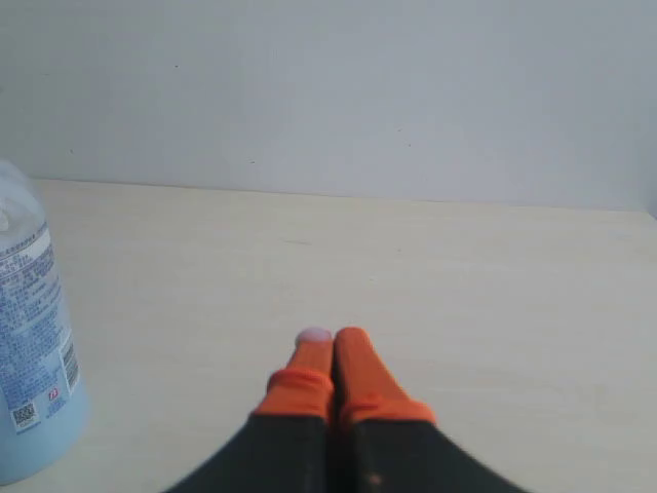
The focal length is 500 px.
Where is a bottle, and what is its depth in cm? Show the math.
Location: (31, 361)
Edges: (42, 205), (42, 467)
Span in pixels = 467 − 205 = 262 px
Real span ≈ 16.0 cm
Depth = focal length × real span ÷ span in pixels = 500 × 16.0 ÷ 262 = 30.5 cm
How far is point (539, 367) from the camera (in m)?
0.415
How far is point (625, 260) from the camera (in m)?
0.580
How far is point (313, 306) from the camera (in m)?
0.470
